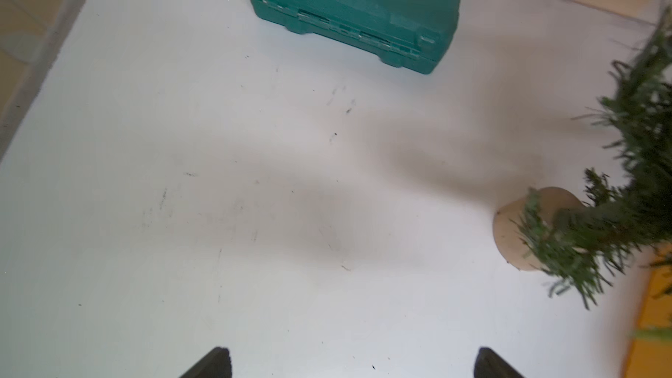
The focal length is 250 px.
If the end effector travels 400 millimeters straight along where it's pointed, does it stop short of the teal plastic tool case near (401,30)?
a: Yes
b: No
b: No

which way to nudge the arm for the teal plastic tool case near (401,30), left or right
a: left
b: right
b: right

